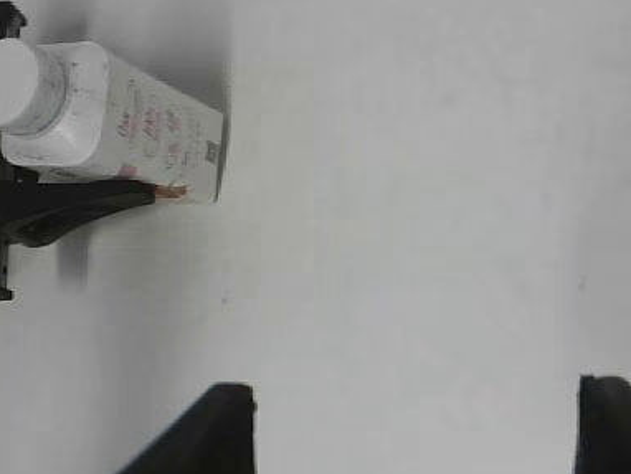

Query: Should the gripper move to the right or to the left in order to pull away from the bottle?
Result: right
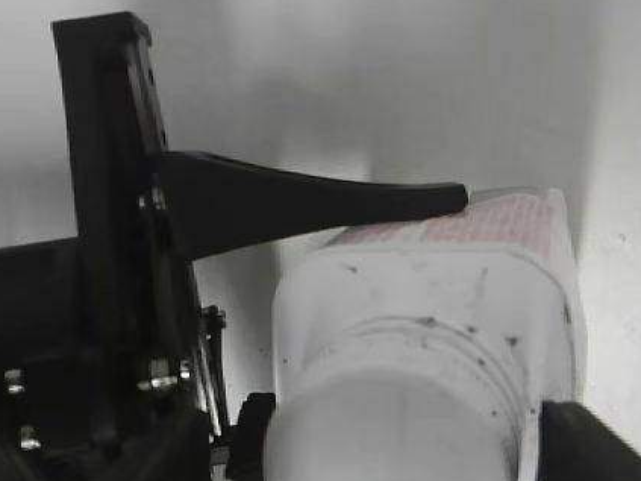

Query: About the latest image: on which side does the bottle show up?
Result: right
